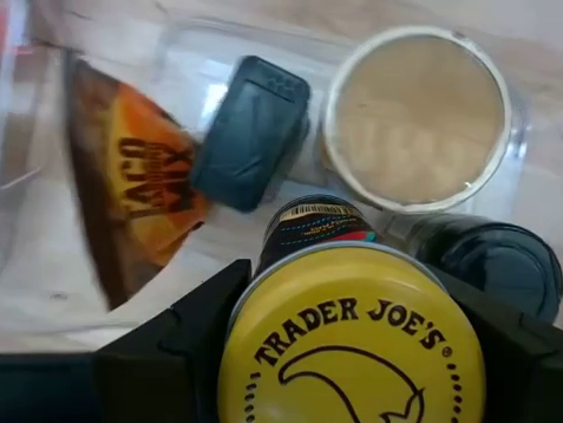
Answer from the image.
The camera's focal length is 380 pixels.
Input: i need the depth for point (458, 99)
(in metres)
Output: 0.116 metres
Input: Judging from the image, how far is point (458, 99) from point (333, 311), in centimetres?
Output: 8.7 centimetres
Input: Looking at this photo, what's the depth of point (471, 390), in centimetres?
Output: 6.4 centimetres
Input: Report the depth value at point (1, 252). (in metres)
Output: 0.250 metres
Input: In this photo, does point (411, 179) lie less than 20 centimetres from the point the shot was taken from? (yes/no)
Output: Yes
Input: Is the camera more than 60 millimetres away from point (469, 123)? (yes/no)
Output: Yes
